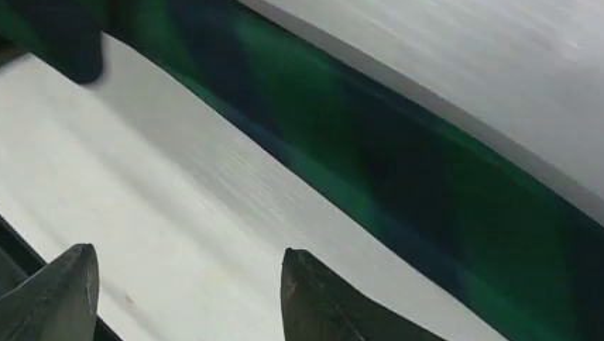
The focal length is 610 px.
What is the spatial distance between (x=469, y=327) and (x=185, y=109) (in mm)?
114

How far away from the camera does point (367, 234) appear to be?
19.1cm

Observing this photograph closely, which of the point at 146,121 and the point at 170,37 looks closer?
the point at 170,37

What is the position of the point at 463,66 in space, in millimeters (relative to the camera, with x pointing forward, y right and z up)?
(152, 37, 24)

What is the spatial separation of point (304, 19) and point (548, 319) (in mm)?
98

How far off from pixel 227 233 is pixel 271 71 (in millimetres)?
78

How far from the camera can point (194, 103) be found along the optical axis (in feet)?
0.68

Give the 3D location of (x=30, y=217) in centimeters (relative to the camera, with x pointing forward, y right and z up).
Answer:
(31.6, -14.9, -2.6)

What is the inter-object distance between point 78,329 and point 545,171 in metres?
0.11

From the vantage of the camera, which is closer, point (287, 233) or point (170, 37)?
point (170, 37)

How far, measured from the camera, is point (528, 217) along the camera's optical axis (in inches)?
6.04

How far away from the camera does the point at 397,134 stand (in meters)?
0.16

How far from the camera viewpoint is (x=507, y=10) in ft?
0.46

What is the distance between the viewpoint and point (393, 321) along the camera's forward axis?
0.324ft

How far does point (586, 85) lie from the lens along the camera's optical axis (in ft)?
0.46

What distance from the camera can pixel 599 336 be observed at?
0.501 ft

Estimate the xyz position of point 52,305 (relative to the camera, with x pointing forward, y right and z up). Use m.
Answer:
(0.096, -0.041, -0.022)

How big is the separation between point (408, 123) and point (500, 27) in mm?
30

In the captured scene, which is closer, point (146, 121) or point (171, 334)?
point (146, 121)

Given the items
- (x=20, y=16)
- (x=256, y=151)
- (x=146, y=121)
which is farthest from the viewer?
(x=146, y=121)

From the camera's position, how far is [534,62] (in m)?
0.14

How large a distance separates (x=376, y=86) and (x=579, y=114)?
46 millimetres

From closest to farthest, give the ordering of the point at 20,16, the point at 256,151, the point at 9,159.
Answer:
the point at 20,16, the point at 256,151, the point at 9,159
